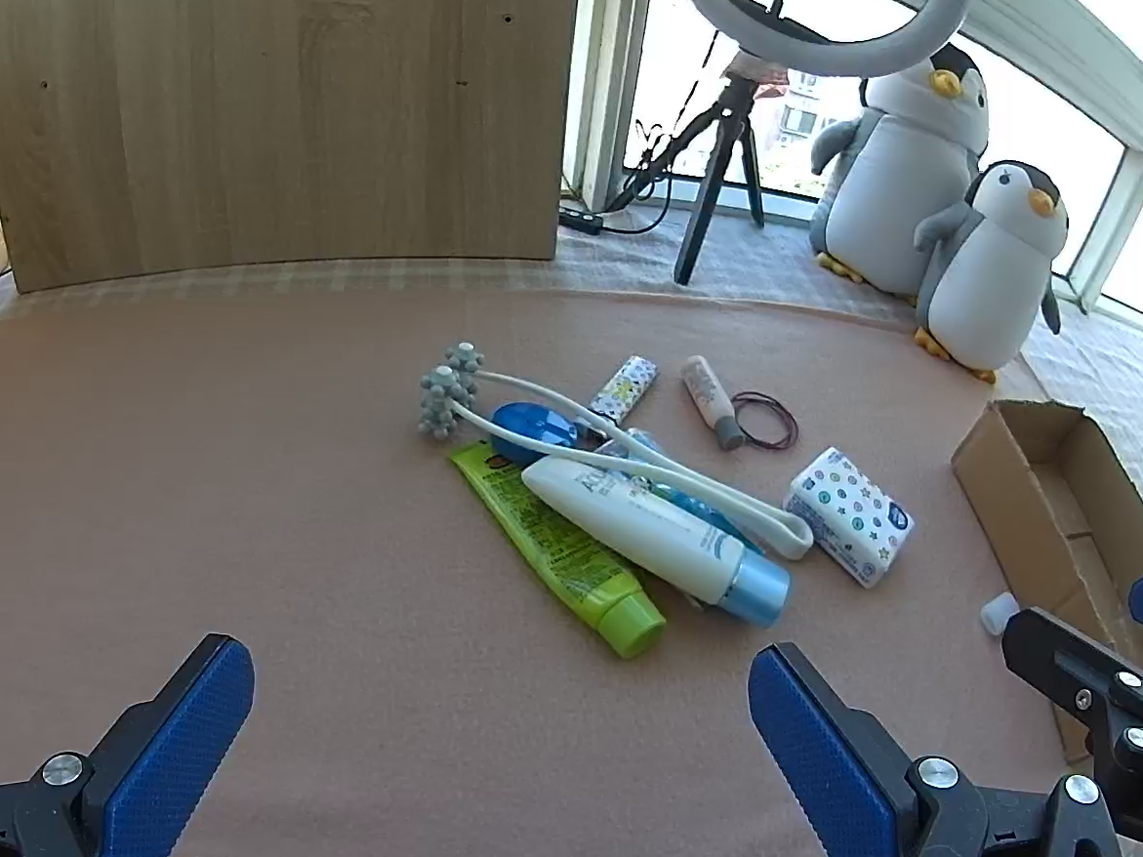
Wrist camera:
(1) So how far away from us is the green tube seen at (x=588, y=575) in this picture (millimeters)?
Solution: Roughly 281 mm.
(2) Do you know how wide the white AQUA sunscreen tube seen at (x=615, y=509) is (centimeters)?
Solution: Somewhere near 3.3 cm.
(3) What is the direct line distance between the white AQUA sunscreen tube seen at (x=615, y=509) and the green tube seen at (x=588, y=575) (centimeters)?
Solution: About 3.4 cm apart.
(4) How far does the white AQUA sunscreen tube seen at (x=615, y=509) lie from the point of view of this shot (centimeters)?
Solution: The camera is 28.5 cm from the white AQUA sunscreen tube seen at (x=615, y=509).
